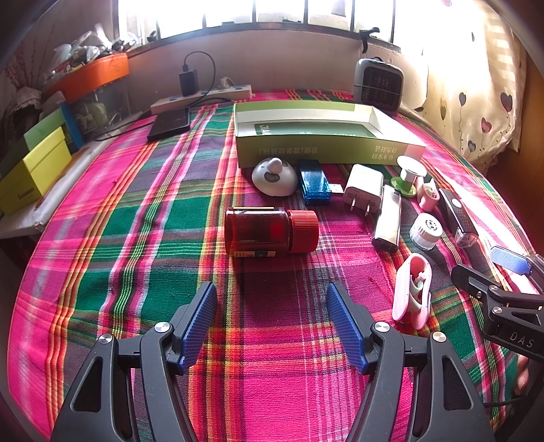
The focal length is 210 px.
Does the gap between the lens and the spot at pixel (123, 331) exceed 20 centimetres? Write 1 for yes and 0 for no.
0
Along the viewing direction, how far away is the red-capped brown bottle near (270, 231) in centimeters? A rough figure will do. Say it as you would aloud.
Twelve centimetres
The spot at pixel (358, 100) is how far from the open green box near (323, 136) in centimeters? A rough figure will do. Say it as you would aloud.
Thirty-one centimetres
Estimate the distance between the camera and the silver lighter near (388, 221). Answer in centimeters. A rough figure will do. Say it as you would aloud.
Fifteen centimetres
What's the z-distance of the white charger near (364, 189) from the camera in centimeters? A rough figure will do. Say it as you would aloud.
Sixteen centimetres
Is the dark phone near (170, 122) in front of the power strip near (202, 97), as seen from the camera? Write 1 for yes and 0 for no.
1
